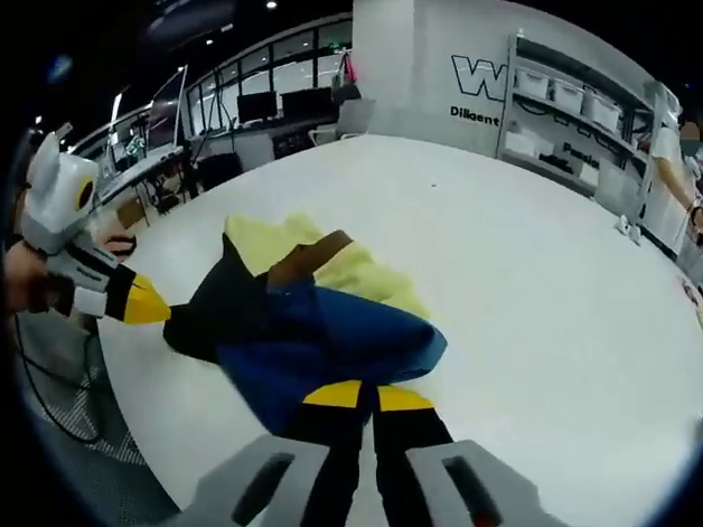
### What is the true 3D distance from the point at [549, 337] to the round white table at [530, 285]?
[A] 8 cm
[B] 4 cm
[A]

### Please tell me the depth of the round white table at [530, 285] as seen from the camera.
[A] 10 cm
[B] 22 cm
[B]

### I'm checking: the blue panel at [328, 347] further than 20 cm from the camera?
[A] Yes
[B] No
[B]

